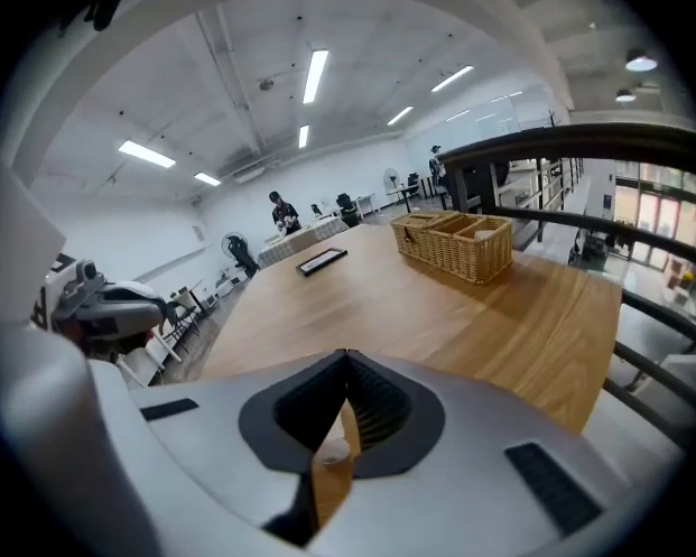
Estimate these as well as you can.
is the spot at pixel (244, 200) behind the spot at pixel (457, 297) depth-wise Yes.
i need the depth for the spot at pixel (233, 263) 5.47 metres.
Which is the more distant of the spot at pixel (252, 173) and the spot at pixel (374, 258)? The spot at pixel (252, 173).
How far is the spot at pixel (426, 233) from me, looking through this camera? 0.36 metres.
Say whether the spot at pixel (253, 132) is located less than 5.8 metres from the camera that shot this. Yes.
